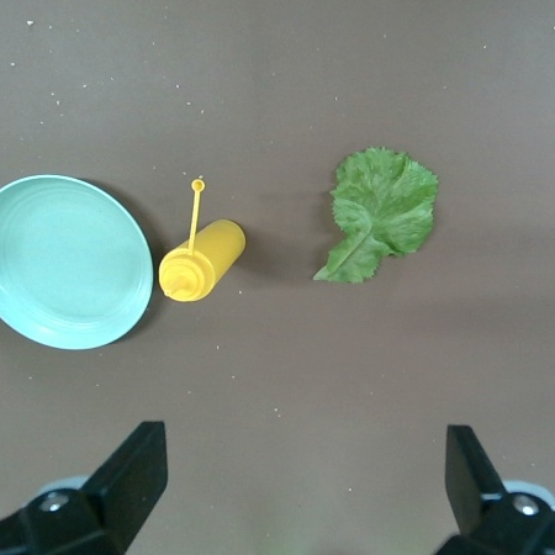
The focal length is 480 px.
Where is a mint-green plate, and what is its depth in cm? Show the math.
Location: (58, 253)
Edges: (61, 176), (61, 348)
Apparent size = 348 - 176 = 172 px
Actual size ≈ 19.6 cm
Depth = focal length * actual size / apparent size = 480 * 19.6 / 172 = 54.7 cm
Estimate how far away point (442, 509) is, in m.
0.63
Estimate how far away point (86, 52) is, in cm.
48.6
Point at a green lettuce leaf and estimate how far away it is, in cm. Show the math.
Location: (384, 193)
Edges: (367, 277), (394, 152)
Apparent size = sqrt((394 - 367)^2 + (277 - 152)^2) = 128 px
Actual size ≈ 14.1 cm
Depth = focal length * actual size / apparent size = 480 * 14.1 / 128 = 52.9 cm
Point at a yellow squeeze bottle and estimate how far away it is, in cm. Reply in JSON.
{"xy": [193, 269], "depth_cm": 39.1}
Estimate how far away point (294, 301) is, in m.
0.56
